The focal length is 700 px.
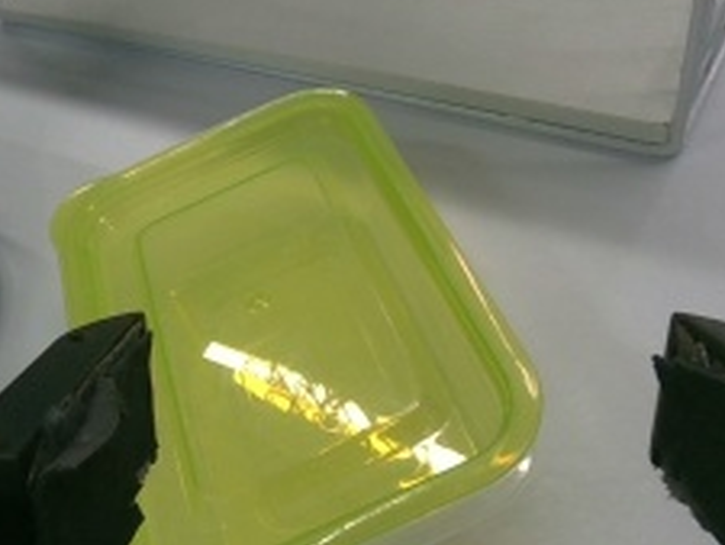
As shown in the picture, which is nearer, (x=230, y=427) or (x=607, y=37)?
(x=230, y=427)

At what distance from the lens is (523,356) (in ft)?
0.551

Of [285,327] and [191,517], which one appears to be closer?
[191,517]

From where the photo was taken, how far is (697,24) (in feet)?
0.723

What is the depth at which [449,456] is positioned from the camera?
0.162 m

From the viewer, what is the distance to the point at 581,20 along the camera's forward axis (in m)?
0.289

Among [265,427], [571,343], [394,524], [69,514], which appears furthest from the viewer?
[571,343]

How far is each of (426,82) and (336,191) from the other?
9.3cm

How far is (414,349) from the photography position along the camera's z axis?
0.181m

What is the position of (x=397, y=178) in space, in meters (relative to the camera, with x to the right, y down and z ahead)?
(0.010, -0.028, 0.212)

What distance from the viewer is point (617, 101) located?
0.259m

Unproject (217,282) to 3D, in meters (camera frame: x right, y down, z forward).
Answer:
(-0.043, 0.003, 0.209)

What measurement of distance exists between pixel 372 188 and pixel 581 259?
7.8cm

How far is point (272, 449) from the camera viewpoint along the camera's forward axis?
0.568ft

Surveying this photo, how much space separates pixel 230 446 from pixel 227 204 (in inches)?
3.31

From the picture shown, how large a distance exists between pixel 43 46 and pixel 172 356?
28.9 cm

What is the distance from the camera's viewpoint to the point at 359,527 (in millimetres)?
152
